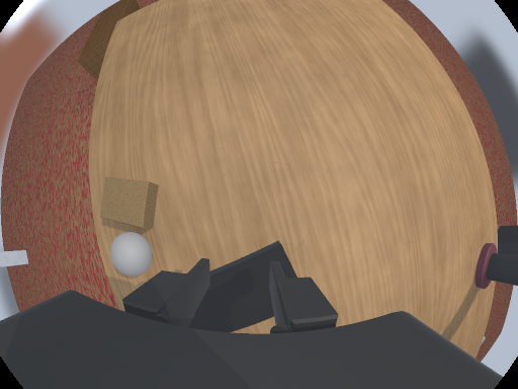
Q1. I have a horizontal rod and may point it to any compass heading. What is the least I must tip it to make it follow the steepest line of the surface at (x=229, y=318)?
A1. 0 degrees

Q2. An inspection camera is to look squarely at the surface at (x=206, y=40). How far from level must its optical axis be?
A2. 90 degrees

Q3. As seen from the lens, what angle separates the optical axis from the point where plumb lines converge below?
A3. 7 degrees

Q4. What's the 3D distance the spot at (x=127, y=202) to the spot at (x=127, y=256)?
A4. 5 centimeters

